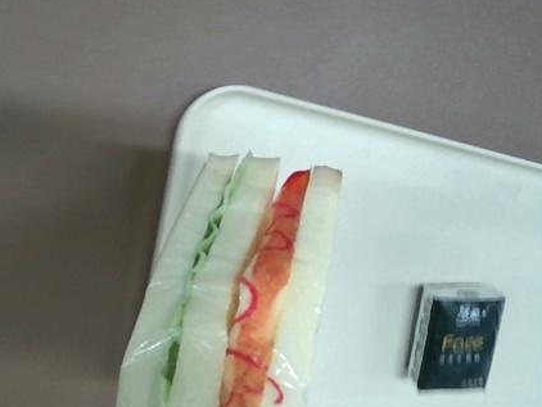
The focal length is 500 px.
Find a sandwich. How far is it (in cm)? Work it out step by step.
Position in the image: (216, 371)
Opposite edges: (128, 344), (310, 374)
Size in the image = √((310 - 128)² + (374 - 344)²) = 184 px
Real size ≈ 4.6 cm
Depth = focal length · real size / size in the image = 500 · 4.6 / 184 = 12.5 cm
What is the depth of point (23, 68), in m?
0.270
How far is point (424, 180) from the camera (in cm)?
32.6
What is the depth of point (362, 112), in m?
0.308
